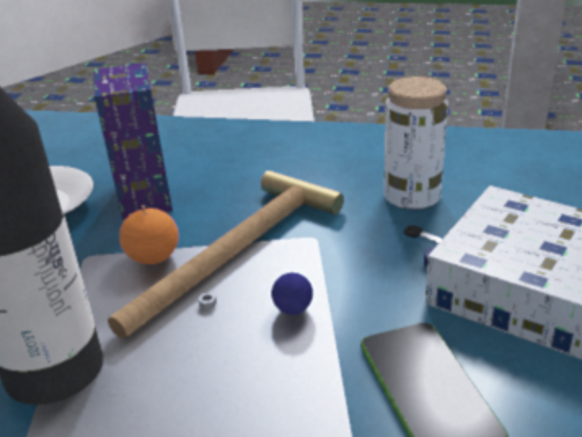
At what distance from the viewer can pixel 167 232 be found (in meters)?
0.750

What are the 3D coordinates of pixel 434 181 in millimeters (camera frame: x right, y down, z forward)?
(175, -44, 825)

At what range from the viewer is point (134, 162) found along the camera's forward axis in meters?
0.828

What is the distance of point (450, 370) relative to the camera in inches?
23.50

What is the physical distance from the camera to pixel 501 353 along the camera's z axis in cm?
62.3

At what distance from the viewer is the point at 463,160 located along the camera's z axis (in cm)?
94.8

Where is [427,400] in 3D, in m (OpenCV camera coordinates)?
(0.116, 0.154, 0.570)

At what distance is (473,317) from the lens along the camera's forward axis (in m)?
0.661

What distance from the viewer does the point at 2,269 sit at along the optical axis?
53.0cm

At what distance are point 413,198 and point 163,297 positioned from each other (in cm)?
32.4

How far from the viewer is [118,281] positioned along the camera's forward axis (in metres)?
0.752
